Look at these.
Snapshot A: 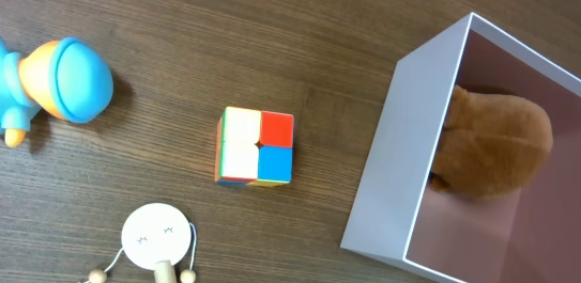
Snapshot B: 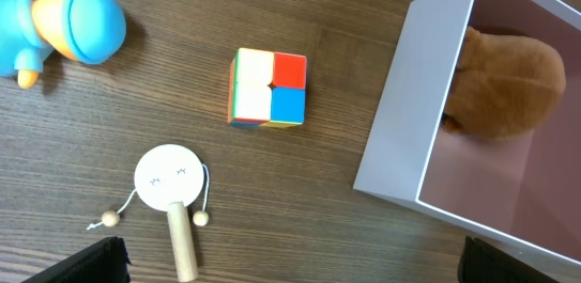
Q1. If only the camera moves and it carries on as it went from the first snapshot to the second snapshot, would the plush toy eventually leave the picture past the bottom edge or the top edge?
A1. the top edge

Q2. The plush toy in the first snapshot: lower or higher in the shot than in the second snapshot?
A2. lower

